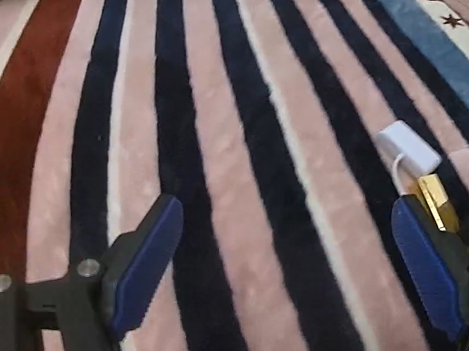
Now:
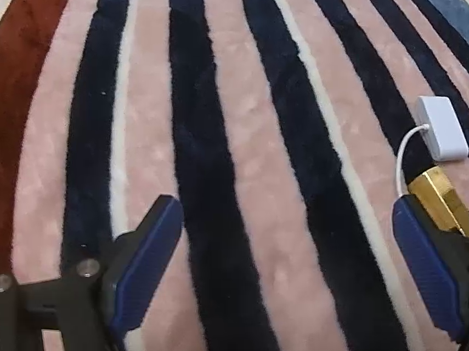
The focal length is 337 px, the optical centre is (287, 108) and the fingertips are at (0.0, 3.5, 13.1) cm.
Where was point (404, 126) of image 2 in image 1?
[366, 155]
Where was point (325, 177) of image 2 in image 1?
[289, 206]
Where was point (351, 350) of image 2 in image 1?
out of view
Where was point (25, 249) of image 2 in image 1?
[37, 272]
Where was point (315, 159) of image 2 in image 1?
[281, 190]
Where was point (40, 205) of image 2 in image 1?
[49, 234]
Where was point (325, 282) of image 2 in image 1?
[289, 297]
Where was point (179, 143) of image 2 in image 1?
[164, 179]
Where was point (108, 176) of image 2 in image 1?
[106, 209]
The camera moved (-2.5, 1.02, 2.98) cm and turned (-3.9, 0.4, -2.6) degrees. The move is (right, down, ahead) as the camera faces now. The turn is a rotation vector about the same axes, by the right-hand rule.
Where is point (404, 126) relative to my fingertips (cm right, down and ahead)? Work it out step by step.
In image 1: (366, 155)
Lens distortion: small
With the camera's turn undone = (366, 155) rotated by (3.9, -0.4, 2.6) degrees = (361, 135)
Disparity in x = 361 - 404 = -43 px
Pixels from centre = 361 - 287 = 74 px
Depth = (focal length * move right - pixels from centre * move ahead) / disparity = (337 * (-2.5) - 74 * 2.98) / (-43) = (-842.5 - 220.52) / (-43) = -1063.02 / (-43) = 24.7 cm
Right of the camera ~ 9.0 cm
Down from the camera ~ 1.3 cm
From the fingertips = (right, down, depth) - fingertips = (9.0, 1.3, 24.7) - (0.0, 3.5, 13.1) = (9.0, -2.2, 11.6) cm
Between the fingers? no
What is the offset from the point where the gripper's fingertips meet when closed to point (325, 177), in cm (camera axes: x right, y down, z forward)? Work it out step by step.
In image 1: (289, 206)
Lens distortion: small
With the camera's turn undone = (289, 206) rotated by (3.9, -0.4, 2.6) degrees = (283, 182)
Disparity in x = 283 - 325 = -42 px
Pixels from centre = 283 - 287 = -4 px
Depth = (focal length * move right - pixels from centre * move ahead) / disparity = (337 * (-2.5) - (-4) * 2.98) / (-42) = (-842.5 - (-11.92)) / (-42) = -830.58 / (-42) = 19.8 cm
Right of the camera = (x - centre x) * depth / focal length = (325 - 287) * 19.8 / 337 = 2.2 cm
Down from the camera = (y - centre y) * depth / focal length = (177 - 108) * 19.8 / 337 = 4.1 cm
From the fingertips = (right, down, depth) - fingertips = (2.2, 4.1, 19.8) - (0.0, 3.5, 13.1) = (2.2, 0.6, 6.7) cm
Between the fingers? no
